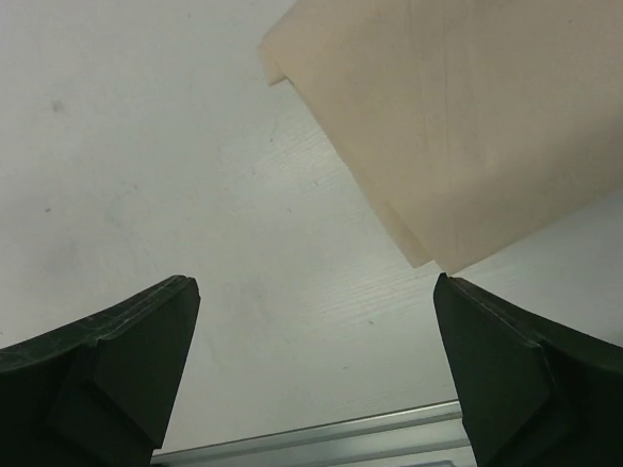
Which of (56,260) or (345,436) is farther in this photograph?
(56,260)

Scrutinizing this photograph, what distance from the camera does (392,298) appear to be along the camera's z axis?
38.2 cm

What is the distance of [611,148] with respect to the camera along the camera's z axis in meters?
0.258

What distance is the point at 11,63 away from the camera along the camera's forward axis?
0.480 metres

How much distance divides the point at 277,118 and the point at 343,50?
0.359 ft

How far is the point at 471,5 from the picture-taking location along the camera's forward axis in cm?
25.6

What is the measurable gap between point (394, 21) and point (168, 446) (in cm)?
54.6

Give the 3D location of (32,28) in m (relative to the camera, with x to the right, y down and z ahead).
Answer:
(-0.307, -0.226, 0.456)

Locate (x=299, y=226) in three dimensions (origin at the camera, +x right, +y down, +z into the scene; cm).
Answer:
(-1.1, -0.7, 39.8)

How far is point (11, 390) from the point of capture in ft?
0.203

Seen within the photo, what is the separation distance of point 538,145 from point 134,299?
25.8cm

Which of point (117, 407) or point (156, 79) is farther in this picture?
point (156, 79)

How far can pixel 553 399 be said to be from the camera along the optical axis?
0.251 ft

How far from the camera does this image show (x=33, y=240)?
1.765 feet

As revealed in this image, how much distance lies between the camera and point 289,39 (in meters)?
0.299

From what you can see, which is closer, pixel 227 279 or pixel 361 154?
pixel 361 154

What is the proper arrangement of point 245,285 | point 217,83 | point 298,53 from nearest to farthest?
point 298,53
point 217,83
point 245,285

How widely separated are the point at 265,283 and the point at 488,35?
0.290 m

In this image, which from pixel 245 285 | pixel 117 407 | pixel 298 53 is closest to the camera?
pixel 117 407

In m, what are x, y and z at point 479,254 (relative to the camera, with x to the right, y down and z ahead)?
(0.123, 0.016, 0.305)

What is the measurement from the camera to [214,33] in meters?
0.382

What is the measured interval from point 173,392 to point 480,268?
28.6 cm

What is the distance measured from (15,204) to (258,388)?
38.8 centimetres
